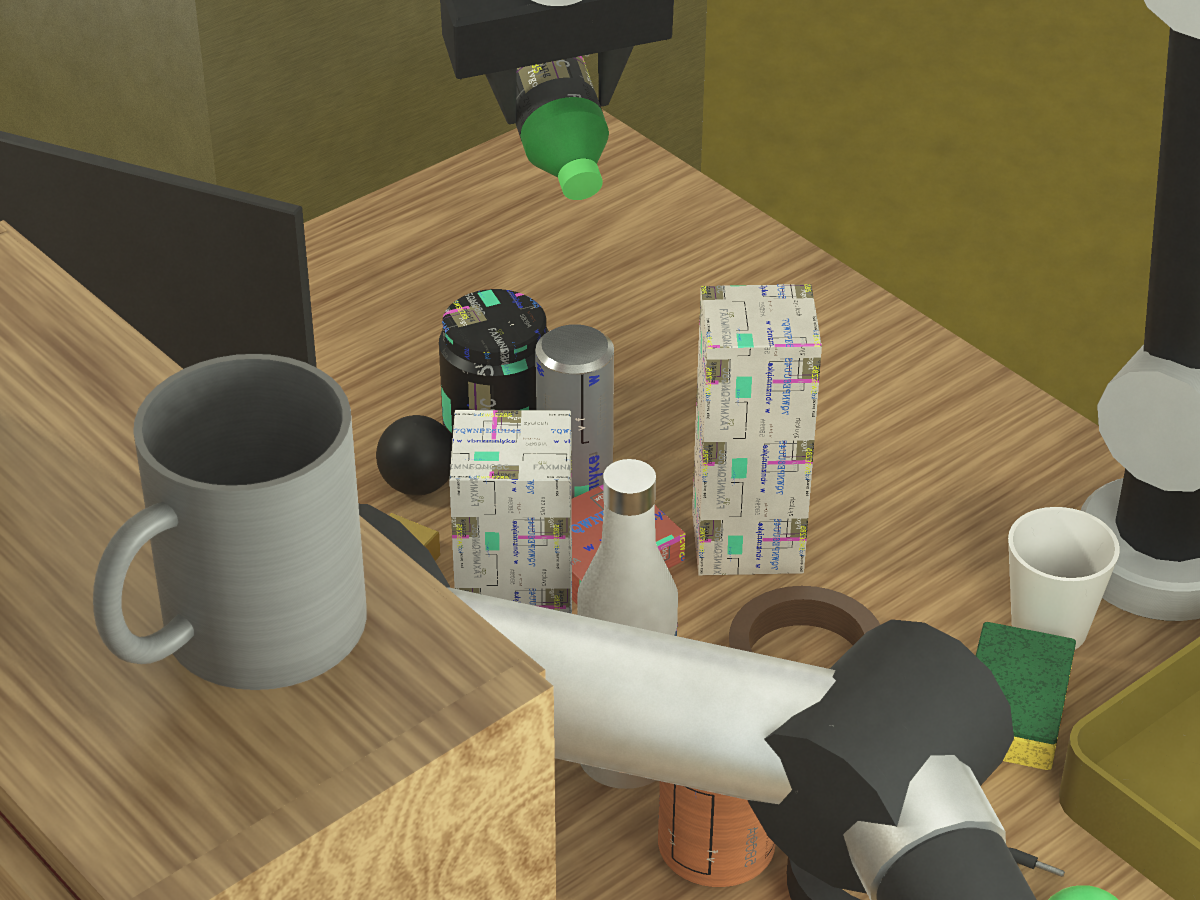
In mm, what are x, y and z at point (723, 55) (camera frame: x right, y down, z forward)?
(171, -547, 3371)

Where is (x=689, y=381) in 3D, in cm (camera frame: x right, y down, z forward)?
(6.7, -5.1, 182.7)

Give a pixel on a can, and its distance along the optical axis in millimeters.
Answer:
[582, 391], 1634 millimeters

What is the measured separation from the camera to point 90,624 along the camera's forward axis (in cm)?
92.9

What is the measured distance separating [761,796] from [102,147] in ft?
5.206

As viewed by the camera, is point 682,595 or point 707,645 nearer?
point 707,645

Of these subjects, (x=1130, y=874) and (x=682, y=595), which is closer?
(x=1130, y=874)

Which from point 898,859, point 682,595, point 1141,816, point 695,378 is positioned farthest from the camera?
point 695,378

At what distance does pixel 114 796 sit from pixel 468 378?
849 millimetres

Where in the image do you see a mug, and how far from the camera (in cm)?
[243, 547], 85.7 cm

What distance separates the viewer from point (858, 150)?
3189mm

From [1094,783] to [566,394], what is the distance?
43.5 centimetres

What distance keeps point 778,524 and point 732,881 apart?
283 mm

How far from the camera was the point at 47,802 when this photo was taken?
86.0 cm

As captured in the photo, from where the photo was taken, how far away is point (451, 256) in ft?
6.393

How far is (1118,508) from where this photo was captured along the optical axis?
5.399 feet

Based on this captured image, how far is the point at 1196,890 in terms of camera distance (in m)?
1.429

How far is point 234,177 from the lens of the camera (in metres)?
2.411

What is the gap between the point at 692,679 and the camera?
3.907 feet
